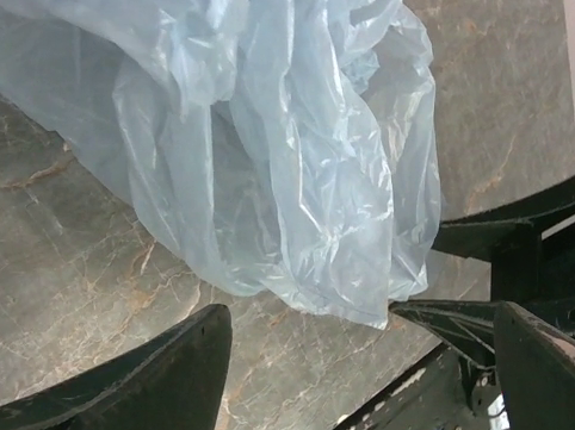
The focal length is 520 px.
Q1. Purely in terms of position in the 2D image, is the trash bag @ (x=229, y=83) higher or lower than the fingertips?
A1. Higher.

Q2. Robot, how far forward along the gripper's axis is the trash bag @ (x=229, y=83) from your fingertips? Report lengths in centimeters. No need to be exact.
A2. 7 centimeters.

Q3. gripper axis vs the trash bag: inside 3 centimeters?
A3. No.

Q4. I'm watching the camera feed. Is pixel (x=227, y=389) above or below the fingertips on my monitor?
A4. Below.

